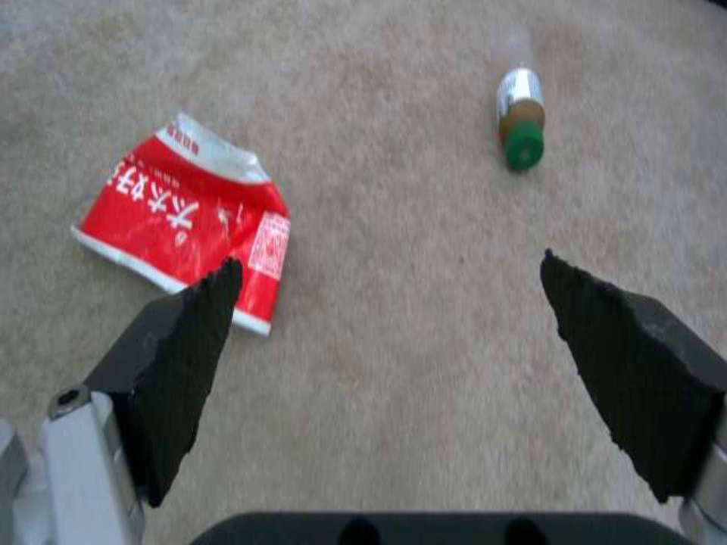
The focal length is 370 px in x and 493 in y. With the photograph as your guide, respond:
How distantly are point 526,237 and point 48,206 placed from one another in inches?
17.23

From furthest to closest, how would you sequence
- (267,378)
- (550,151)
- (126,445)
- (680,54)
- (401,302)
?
(680,54), (550,151), (401,302), (267,378), (126,445)

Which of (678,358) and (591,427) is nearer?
(678,358)

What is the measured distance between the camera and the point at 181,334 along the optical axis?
0.088 m

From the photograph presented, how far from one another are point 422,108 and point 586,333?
384 millimetres

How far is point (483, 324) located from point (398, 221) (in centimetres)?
10.8

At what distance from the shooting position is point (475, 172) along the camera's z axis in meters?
0.414

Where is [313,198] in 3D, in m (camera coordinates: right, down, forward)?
(-0.050, -0.053, 0.357)

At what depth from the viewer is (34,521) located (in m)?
0.064

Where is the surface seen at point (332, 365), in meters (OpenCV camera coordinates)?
(-0.025, 0.054, 0.283)

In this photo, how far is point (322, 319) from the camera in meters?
0.300

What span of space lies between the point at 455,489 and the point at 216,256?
21.8cm

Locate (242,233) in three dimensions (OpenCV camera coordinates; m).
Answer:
(-0.095, -0.023, 0.287)

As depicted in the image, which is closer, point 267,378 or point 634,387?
point 634,387

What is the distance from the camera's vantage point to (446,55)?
20.35 inches

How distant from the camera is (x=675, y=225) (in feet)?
1.410

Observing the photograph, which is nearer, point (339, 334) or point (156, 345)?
point (156, 345)

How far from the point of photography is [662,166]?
1.579 feet

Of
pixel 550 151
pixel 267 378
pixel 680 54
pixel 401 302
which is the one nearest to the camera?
pixel 267 378

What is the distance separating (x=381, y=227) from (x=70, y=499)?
310 mm

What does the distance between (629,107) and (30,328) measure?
71.5 cm

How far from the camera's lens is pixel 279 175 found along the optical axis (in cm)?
36.3

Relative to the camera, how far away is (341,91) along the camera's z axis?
441 millimetres
